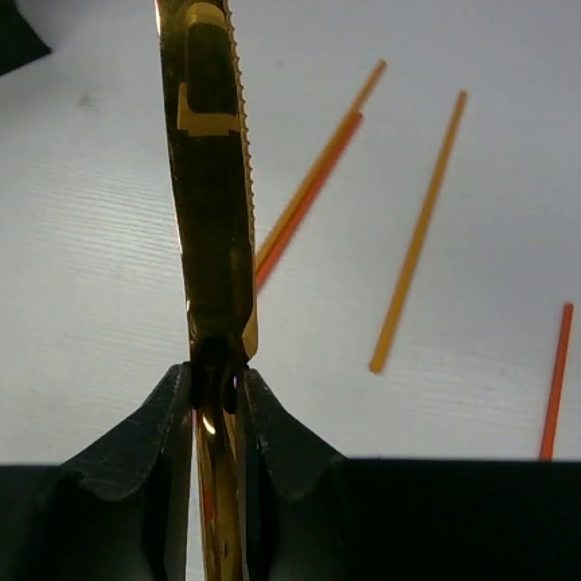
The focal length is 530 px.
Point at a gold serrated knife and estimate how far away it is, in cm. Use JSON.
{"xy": [207, 139], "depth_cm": 11.7}
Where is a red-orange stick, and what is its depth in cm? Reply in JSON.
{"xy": [548, 441], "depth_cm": 29.2}
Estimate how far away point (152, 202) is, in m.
0.363
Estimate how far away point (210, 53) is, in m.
0.111
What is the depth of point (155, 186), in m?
0.364
